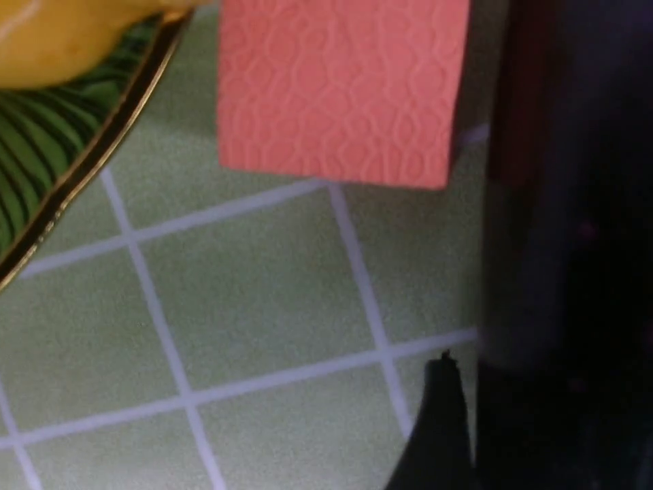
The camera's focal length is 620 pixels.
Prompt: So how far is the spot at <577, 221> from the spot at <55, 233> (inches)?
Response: The spot at <577, 221> and the spot at <55, 233> are 4.8 in apart.

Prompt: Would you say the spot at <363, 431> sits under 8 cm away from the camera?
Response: no

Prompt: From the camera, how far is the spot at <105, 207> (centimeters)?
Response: From where the picture was taken, the spot at <105, 207> is about 15.0 cm away.

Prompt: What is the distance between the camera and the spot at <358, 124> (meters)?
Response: From the lens, the spot at <358, 124> is about 0.097 m away.

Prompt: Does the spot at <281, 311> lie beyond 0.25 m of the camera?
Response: no

